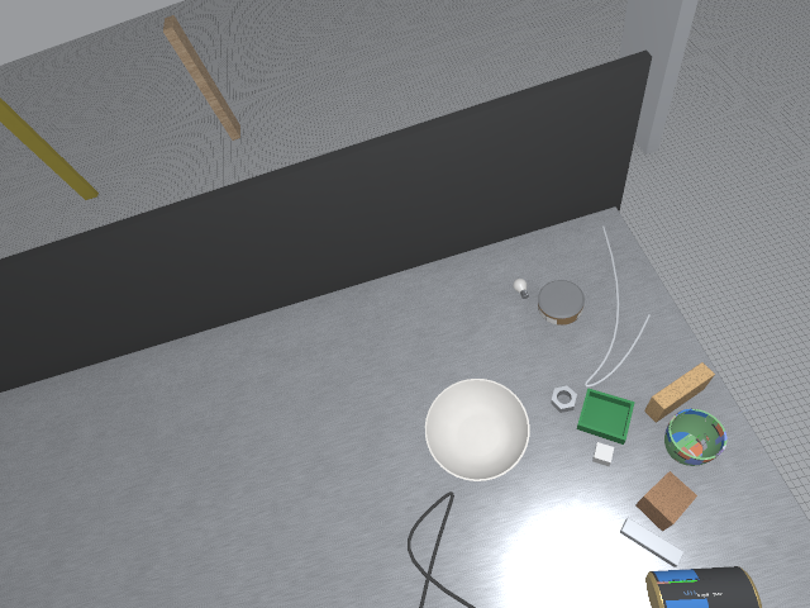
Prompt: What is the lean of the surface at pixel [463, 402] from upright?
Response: 49°

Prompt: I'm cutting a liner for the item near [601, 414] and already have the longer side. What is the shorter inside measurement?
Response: 2 inches

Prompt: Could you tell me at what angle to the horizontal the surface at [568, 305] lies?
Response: 1°

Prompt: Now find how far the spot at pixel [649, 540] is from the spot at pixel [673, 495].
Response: 3 inches

